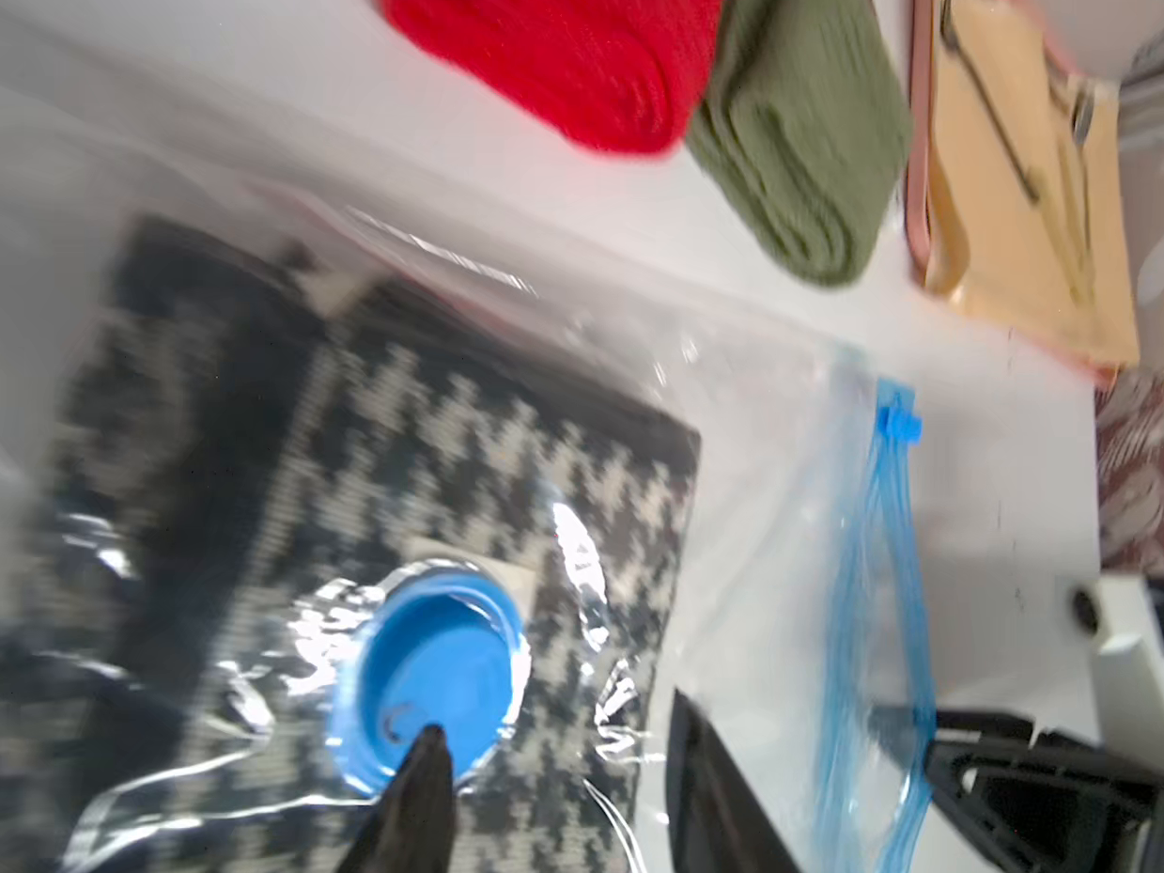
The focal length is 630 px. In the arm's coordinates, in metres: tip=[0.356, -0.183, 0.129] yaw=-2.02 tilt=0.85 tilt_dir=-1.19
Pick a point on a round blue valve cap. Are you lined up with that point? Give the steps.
Round blue valve cap: at (435, 676)
Going straight down, the gripper lands at: (381, 642)
Offset right in the picture ≈ 0.013 m
Offset up in the picture ≈ -0.009 m
Picture right, in the arm's axes = (cos(yaw), sin(yaw)) = (cos(-2.02), sin(-2.02)) = (-0.434, -0.901)
Picture up, in the arm's axes = (-sin(yaw), cos(yaw)) = (0.901, -0.434)
Move = offset right × picture right + offset up × picture up = 0.013 × (-0.434, -0.901) + (-0.009) × (0.901, -0.434) = (-0.014, -0.008) m
New position = tip + move = (0.356, -0.183) + (-0.014, -0.008) = (0.342, -0.191) m
Length of the move = √((-0.014)² + (-0.008)²) = 0.016 m
Lined up (within 0.02 m)? 0.016 < 0.02, so yes
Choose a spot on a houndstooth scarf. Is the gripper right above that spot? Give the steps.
Houndstooth scarf: at (445, 440)
Going straight down, the gripper lands at: (381, 642)
Offset right in the picture ≈ 0.015 m
Offset up in the picture ≈ 0.046 m
Picture right, in the arm's axes = (cos(yaw), sin(yaw)) = (cos(-2.02), sin(-2.02)) = (-0.434, -0.901)
Picture up, in the arm's axes = (-sin(yaw), cos(yaw)) = (0.901, -0.434)
Move = offset right × picture right + offset up × picture up = 0.015 × (-0.434, -0.901) + 0.046 × (0.901, -0.434) = (0.035, -0.033) m
New position = tip + move = (0.356, -0.183) + (0.035, -0.033) = (0.391, -0.216) m
Length of the move = √(0.035² + (-0.033)²) = 0.048 m
Lined up (within 0.02 m)? 0.048 ≥ 0.02, so no
